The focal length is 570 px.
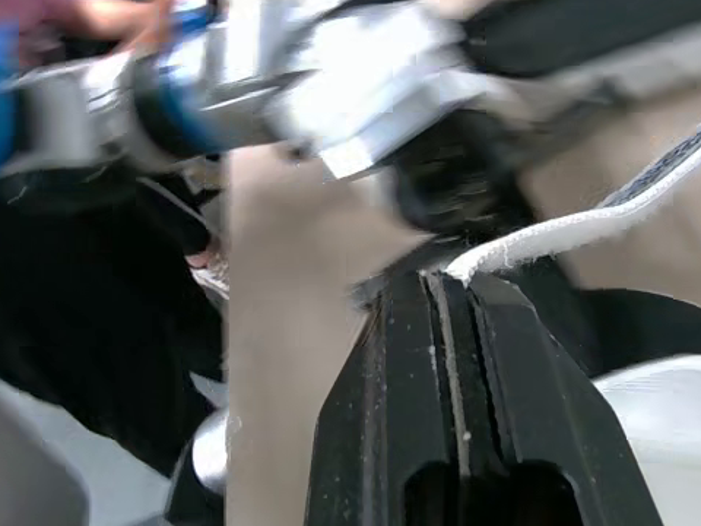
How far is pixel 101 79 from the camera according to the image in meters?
0.293

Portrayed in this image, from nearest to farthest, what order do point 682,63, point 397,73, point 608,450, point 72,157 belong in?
point 608,450
point 397,73
point 682,63
point 72,157

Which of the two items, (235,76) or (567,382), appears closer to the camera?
(567,382)

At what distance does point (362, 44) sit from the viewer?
5.82 inches

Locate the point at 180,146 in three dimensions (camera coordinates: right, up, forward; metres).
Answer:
(-0.087, 0.060, 0.297)

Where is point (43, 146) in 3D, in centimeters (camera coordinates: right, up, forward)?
(-15.7, 6.0, 29.9)

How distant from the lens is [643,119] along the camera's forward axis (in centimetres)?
23.8

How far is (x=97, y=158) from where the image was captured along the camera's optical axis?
309 mm

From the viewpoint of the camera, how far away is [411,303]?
2.95 inches

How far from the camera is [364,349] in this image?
0.237 feet

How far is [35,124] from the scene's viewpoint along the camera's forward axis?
0.295 metres

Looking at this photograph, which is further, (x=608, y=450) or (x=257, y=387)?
(x=257, y=387)

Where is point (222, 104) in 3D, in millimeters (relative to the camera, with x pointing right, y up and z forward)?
(-60, 75, 270)

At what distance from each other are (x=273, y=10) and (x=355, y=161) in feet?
0.474

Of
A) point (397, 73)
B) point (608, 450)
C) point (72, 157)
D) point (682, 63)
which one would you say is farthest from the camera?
point (72, 157)

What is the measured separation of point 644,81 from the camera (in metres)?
0.231

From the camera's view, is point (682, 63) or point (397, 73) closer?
point (397, 73)

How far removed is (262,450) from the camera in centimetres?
25.5

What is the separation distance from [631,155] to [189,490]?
1.197ft

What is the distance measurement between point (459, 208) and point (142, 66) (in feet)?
0.625

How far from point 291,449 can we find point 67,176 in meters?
0.188

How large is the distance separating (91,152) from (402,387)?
0.291 m
